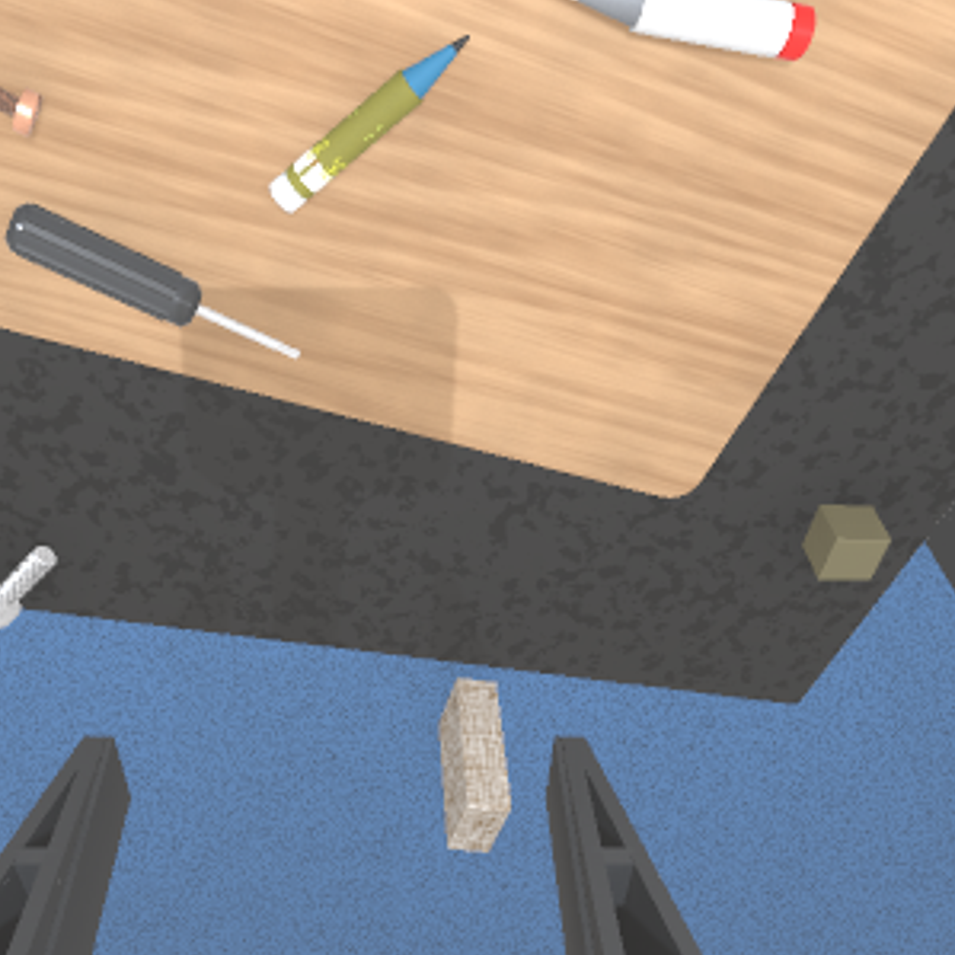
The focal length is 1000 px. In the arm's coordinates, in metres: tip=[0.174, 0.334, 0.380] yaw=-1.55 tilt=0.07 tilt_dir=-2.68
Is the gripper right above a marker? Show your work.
Marker: pixel (362, 129)
Going straight down, the gripper lands at: (351, 86)
Offset right in the image ≈ 0.004 m
Offset up in the image ≈ -0.010 m
Image right, in the arm's axes = (cos(yaw), sin(yaw)) = (cos(-1.55), sin(-1.55)) = (0.021, -1.000)
Image up, in the arm's axes = (-sin(yaw), cos(yaw)) = (1.000, 0.021)
Move = offset right × image right + offset up × image up = 0.004 × (0.021, -1.000) + (-0.010) × (1.000, 0.021) = (-0.010, -0.004) m
Goal = tip + move = (0.174, 0.334) + (-0.010, -0.004) = (0.164, 0.330) m
Distance to move = √((-0.010)² + (-0.004)²) = 0.011 m
Lined up (within 0.02 m)? 0.011 < 0.02, so yes
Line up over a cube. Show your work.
Cube: pixel (844, 541)
Going straight down, the gripper lands at: (351, 86)
Offset right in the image ≈ 0.230 m
Offset up in the image ≈ -0.202 m
Image right, in the arm's axes = (cos(yaw), sin(yaw)) = (cos(-1.55), sin(-1.55)) = (0.021, -1.000)
Image up, in the arm's axes = (-sin(yaw), cos(yaw)) = (1.000, 0.021)
Move = offset right × image right + offset up × image up = 0.230 × (0.021, -1.000) + (-0.202) × (1.000, 0.021) = (-0.197, -0.234) m
Goal = tip + move = (0.174, 0.334) + (-0.197, -0.234) = (-0.023, 0.100) m
Distance to move = √((-0.197)² + (-0.234)²) = 0.306 m
Lined up before the move (within 0.02 m)? 0.306 ≥ 0.02, so no
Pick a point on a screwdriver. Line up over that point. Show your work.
Screwdriver: pixel (116, 269)
Going straight down, the gripper lands at: (351, 86)
Offset right in the image ≈ -0.093 m
Offset up in the image ≈ -0.058 m
Image right, in the arm's axes = (cos(yaw), sin(yaw)) = (cos(-1.55), sin(-1.55)) = (0.021, -1.000)
Image up, in the arm's axes = (-sin(yaw), cos(yaw)) = (1.000, 0.021)
Move = offset right × image right + offset up × image up = -0.093 × (0.021, -1.000) + (-0.058) × (1.000, 0.021) = (-0.060, 0.092) m
Goal = tip + move = (0.174, 0.334) + (-0.060, 0.092) = (0.114, 0.426) m
Distance to move = √((-0.060)² + 0.092²) = 0.110 m
Lined up before the move (within 0.02 m)? 0.110 ≥ 0.02, so no
